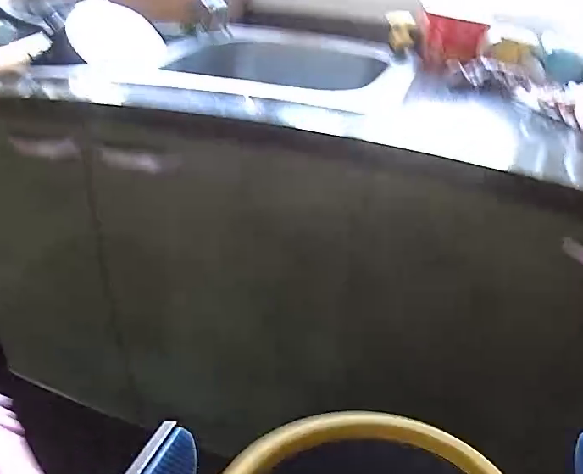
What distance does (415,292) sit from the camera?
0.652 m

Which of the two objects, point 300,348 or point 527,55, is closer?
point 300,348

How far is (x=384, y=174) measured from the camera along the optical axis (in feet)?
1.922

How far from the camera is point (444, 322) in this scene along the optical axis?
0.660m

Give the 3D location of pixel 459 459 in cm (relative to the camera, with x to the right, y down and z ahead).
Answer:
(12.8, 17.3, 36.6)

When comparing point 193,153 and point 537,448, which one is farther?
point 537,448

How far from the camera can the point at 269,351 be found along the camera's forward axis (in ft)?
2.612

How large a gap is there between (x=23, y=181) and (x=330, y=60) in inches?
23.00

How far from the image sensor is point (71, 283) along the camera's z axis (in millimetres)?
878

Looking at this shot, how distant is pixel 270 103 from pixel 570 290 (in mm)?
440

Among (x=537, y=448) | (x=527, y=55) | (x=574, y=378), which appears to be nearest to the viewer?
(x=574, y=378)

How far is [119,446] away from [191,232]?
1.990 feet

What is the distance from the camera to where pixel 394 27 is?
0.916 metres

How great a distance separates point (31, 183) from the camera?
2.581 ft

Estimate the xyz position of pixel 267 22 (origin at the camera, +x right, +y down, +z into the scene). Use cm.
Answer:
(-6.7, -47.4, 109.0)

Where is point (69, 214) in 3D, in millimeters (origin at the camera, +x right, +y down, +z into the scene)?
(-362, -42, 793)

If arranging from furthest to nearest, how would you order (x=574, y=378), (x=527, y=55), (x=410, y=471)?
(x=527, y=55), (x=574, y=378), (x=410, y=471)

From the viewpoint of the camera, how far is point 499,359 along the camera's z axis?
2.165ft

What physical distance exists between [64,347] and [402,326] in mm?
706

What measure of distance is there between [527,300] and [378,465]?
32.2 centimetres

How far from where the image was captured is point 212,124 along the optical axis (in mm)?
624

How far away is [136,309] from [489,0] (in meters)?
0.911

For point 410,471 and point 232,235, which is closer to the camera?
point 410,471
